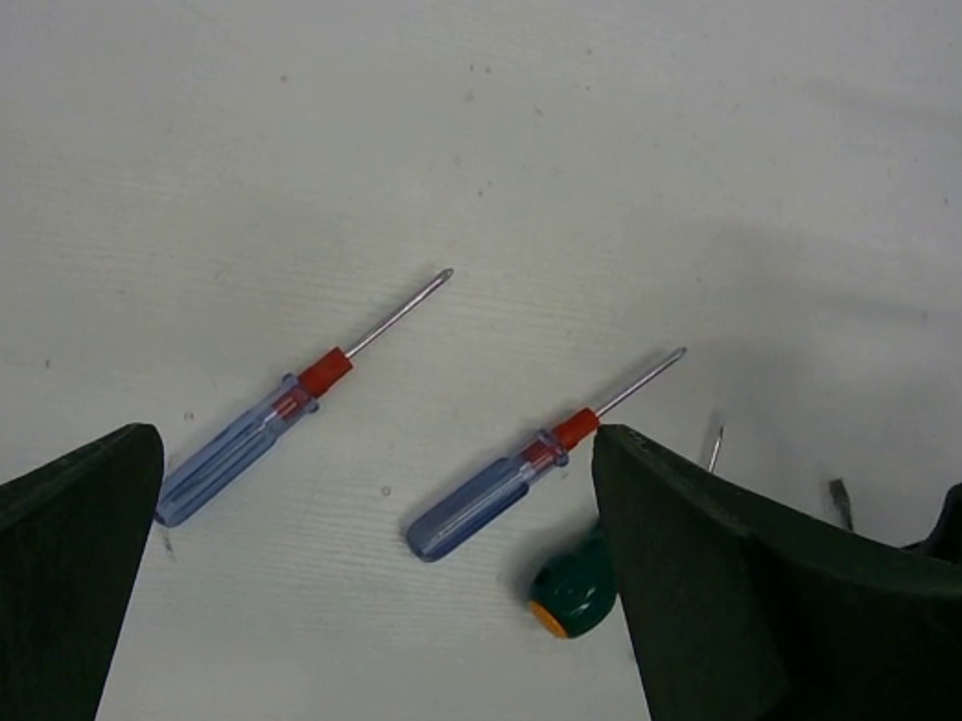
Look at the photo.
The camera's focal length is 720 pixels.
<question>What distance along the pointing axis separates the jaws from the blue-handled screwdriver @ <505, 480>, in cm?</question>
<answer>7.8 cm</answer>
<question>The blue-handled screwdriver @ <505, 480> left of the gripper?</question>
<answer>Nope</answer>
